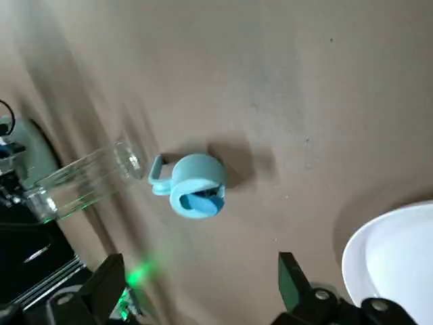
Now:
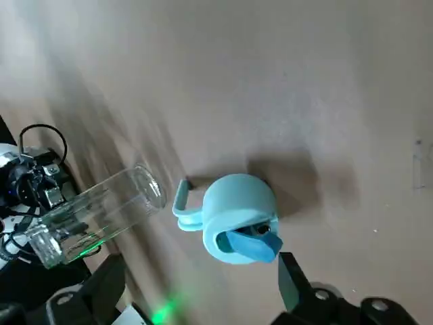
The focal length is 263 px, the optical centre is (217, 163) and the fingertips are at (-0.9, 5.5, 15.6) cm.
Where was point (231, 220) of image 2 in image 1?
[191, 186]
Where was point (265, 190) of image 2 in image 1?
[218, 166]
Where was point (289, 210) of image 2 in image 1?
[234, 182]
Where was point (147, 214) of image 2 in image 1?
[126, 184]
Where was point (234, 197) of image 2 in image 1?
[195, 170]
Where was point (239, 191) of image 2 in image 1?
[199, 165]
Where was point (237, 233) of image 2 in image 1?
[195, 196]
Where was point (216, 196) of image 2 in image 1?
[181, 168]
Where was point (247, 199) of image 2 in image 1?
[204, 171]
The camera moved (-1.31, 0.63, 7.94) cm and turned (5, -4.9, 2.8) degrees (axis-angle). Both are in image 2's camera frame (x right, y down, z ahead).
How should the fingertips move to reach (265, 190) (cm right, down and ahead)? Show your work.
Same point in image 1: (218, 166)
Lens distortion: small
Corrected for the turn = (218, 166) rotated by (-5, 4.9, -2.8) degrees = (241, 188)
Disparity in x = 241 - 265 = -24 px
Pixels from centre = 241 - 217 = 24 px
Depth = (focal length · move right - pixels from centre · move ahead) / disparity = (263 · (-1.31) - 24 · 7.94) / (-24) = (-344.53 - 190.56) / (-24) = -535.09 / (-24) = 22.3 cm
Right of the camera = (x - centre x) · depth / focal length = (265 - 217) · 22.3 / 263 = 4.1 cm
Down from the camera = (y - centre y) · depth / focal length = (190 - 163) · 22.3 / 263 = 2.3 cm
From the fingertips = (right, down, depth) - fingertips = (4.1, 2.3, 22.3) - (-0.9, 5.5, 15.6) = (5.0, -3.2, 6.7) cm
Would the fingertips close on that exact spot? no
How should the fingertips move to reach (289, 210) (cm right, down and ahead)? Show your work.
Same point in image 1: (234, 182)
Lens distortion: small
Corrected for the turn = (234, 182) rotated by (-5, 4.9, -2.8) degrees = (259, 204)
Disparity in x = 259 - 289 = -30 px
Pixels from centre = 259 - 217 = 42 px
Depth = (focal length · move right - pixels from centre · move ahead) / disparity = (263 · (-1.31) - 42 · 7.94) / (-30) = (-344.53 - 333.48) / (-30) = -678.01 / (-30) = 22.6 cm
Right of the camera = (x - centre x) · depth / focal length = (289 - 217) · 22.6 / 263 = 6.2 cm
Down from the camera = (y - centre y) · depth / focal length = (210 - 163) · 22.6 / 263 = 4.0 cm
From the fingertips = (right, down, depth) - fingertips = (6.2, 4.0, 22.6) - (-0.9, 5.5, 15.6) = (7.1, -1.5, 7.0) cm
Would the fingertips close on that exact spot? no
